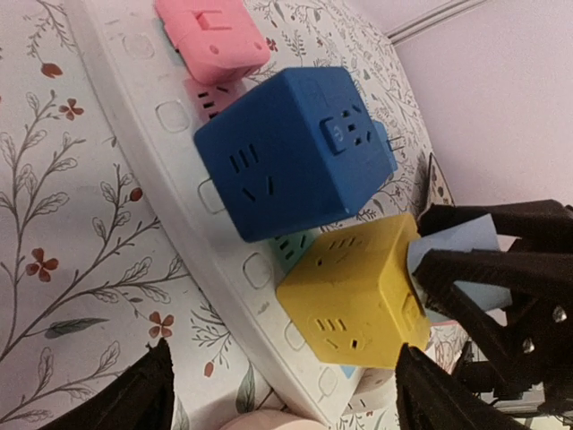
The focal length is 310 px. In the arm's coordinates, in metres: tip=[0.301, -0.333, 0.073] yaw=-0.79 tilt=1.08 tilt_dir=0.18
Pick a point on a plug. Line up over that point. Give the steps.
Plug: pixel (458, 241)
Going straight down, the gripper lands at: (186, 348)
Offset right in the image ≈ 0.054 m
Offset up in the image ≈ 0.045 m
Image right, in the arm's axes = (cos(yaw), sin(yaw)) = (cos(-0.79), sin(-0.79)) = (0.704, -0.710)
Image up, in the arm's axes = (-sin(yaw), cos(yaw)) = (0.710, 0.704)
Move = offset right × image right + offset up × image up = 0.054 × (0.704, -0.710) + 0.045 × (0.710, 0.704) = (0.070, -0.007) m
Goal = tip + move = (0.301, -0.333) + (0.070, -0.007) = (0.371, -0.340) m
Distance to move = √(0.070² + (-0.007)²) = 0.070 m
Lined up already (within 0.02 m)? 0.070 ≥ 0.02, so no
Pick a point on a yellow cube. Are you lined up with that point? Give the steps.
Yellow cube: pixel (353, 291)
Going straight down, the gripper lands at: (186, 348)
Offset right in the image ≈ 0.033 m
Offset up in the image ≈ 0.028 m
Image right, in the arm's axes = (cos(yaw), sin(yaw)) = (cos(-0.79), sin(-0.79)) = (0.704, -0.710)
Image up, in the arm's axes = (-sin(yaw), cos(yaw)) = (0.710, 0.704)
Move = offset right × image right + offset up × image up = 0.033 × (0.704, -0.710) + 0.028 × (0.710, 0.704) = (0.043, -0.004) m
Goal = tip + move = (0.301, -0.333) + (0.043, -0.004) = (0.344, -0.337) m
Distance to move = √(0.043² + (-0.004)²) = 0.043 m
Lined up (within 0.02 m)? 0.043 ≥ 0.02, so no
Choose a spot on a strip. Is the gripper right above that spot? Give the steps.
Strip: pixel (162, 151)
Going straight down, the gripper lands at: (186, 348)
Offset right in the image ≈ -0.037 m
Offset up in the image ≈ 0.083 m
Image right, in the arm's axes = (cos(yaw), sin(yaw)) = (cos(-0.79), sin(-0.79)) = (0.704, -0.710)
Image up, in the arm's axes = (-sin(yaw), cos(yaw)) = (0.710, 0.704)
Move = offset right × image right + offset up × image up = -0.037 × (0.704, -0.710) + 0.083 × (0.710, 0.704) = (0.033, 0.085) m
Goal = tip + move = (0.301, -0.333) + (0.033, 0.085) = (0.334, -0.248) m
Distance to move = √(0.033² + 0.085²) = 0.091 m
Lined up (within 0.02 m)? 0.091 ≥ 0.02, so no
